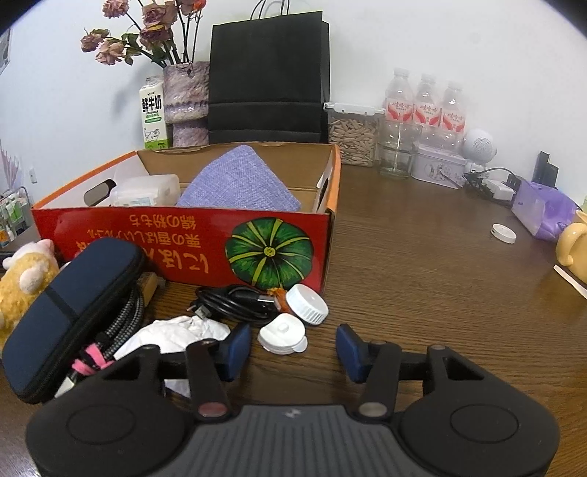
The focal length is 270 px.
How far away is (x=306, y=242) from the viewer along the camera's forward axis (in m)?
0.171

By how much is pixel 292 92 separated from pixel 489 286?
47.9 cm

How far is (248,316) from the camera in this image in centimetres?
17.0

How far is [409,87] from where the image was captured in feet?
1.501

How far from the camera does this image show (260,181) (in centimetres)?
26.7

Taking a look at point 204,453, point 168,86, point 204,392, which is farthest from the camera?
point 168,86

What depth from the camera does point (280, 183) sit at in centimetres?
28.4

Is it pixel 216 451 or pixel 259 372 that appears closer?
pixel 216 451

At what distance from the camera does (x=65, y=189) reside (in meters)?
0.246

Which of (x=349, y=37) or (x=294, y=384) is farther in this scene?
(x=349, y=37)

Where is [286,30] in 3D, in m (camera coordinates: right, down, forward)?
(-0.016, -0.460, 0.388)

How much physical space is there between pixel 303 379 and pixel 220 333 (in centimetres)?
5.7

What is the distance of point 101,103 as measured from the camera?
66.2 cm

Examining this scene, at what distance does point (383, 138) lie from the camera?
0.470 m

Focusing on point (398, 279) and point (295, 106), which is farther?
point (295, 106)

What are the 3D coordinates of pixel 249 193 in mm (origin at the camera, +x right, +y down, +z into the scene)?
(-44, -69, 256)

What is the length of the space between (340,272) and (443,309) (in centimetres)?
9.3

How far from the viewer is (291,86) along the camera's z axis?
456 mm

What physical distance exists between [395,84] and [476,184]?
10.74 inches

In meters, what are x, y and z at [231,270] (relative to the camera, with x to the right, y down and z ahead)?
(-0.046, 0.005, 0.195)

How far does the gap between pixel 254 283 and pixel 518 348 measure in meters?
0.217

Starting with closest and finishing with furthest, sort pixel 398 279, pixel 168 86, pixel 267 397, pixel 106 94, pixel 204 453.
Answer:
pixel 204 453 → pixel 267 397 → pixel 398 279 → pixel 168 86 → pixel 106 94

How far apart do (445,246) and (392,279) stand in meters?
0.105
